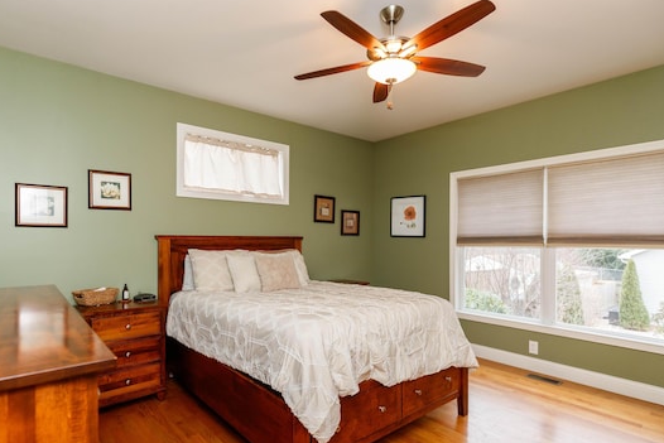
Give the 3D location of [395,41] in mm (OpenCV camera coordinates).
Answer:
(346, -997, 2124)

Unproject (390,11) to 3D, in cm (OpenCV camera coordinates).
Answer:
(34, -122, 225)

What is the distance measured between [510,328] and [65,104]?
455 cm

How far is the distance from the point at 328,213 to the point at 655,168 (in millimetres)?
3073

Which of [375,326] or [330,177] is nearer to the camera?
[375,326]

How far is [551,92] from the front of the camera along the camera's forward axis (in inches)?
143

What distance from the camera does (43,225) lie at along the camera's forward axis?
8.84ft

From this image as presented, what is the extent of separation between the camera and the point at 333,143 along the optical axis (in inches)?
189

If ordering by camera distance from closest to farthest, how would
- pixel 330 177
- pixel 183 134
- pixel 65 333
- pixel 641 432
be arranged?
pixel 65 333 → pixel 641 432 → pixel 183 134 → pixel 330 177

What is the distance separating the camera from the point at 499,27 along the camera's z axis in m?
2.50

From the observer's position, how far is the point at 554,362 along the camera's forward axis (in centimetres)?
354

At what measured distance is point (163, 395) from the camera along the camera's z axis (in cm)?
278

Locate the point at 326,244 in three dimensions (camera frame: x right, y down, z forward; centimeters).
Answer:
(-8, 30, 466)

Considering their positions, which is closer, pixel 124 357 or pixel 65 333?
pixel 65 333

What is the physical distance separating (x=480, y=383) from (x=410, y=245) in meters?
1.83

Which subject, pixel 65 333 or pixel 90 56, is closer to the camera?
pixel 65 333

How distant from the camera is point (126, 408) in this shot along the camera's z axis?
8.58ft

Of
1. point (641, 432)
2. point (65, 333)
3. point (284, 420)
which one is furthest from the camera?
point (641, 432)

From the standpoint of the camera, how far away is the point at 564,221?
11.7 feet

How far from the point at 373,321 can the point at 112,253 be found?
2.31 m

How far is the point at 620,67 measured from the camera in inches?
124

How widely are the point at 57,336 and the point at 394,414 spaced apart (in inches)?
76.0

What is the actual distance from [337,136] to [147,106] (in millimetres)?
2340
